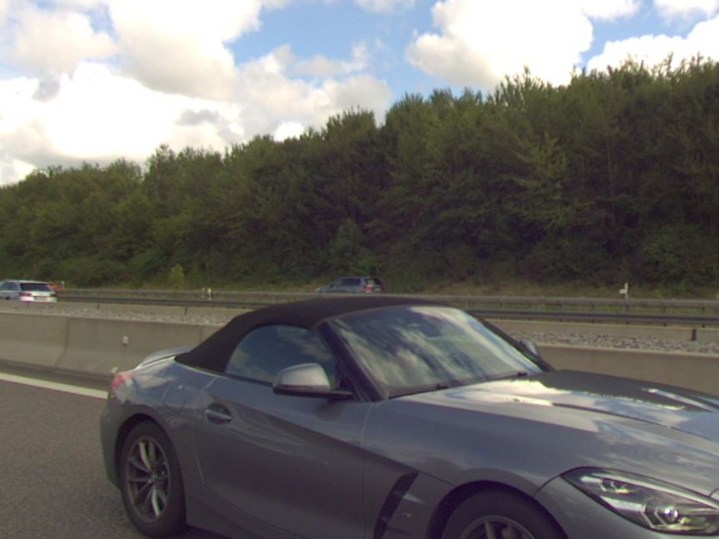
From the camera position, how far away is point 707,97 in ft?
163

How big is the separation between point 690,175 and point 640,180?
3.36 m

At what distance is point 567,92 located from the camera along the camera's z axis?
57.1 metres

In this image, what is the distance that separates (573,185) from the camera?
56.3 m

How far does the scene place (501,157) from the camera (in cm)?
5889

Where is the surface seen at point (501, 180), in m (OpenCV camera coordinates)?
(9.73, -5.85, 57.36)

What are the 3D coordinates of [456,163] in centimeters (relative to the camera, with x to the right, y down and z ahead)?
(744, -773, 6351)

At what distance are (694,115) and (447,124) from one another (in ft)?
65.9

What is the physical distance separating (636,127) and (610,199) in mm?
5044

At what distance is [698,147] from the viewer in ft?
156

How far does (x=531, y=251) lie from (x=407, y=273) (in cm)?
1110

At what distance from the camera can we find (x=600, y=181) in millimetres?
57426

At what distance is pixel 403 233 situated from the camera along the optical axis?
67.4 m

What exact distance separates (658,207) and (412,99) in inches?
1207

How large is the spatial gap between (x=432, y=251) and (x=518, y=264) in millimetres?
7312

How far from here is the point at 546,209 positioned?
183 feet

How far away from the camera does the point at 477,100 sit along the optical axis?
63.7 metres

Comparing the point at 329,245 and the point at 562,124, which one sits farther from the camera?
the point at 329,245

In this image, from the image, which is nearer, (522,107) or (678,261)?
(678,261)

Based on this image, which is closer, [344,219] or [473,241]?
[473,241]

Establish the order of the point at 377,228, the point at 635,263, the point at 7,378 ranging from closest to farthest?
the point at 7,378, the point at 635,263, the point at 377,228

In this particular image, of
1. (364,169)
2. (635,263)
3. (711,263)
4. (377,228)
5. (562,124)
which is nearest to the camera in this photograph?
(711,263)

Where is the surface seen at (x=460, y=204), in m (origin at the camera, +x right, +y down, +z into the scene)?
(7.26, -4.45, 60.06)
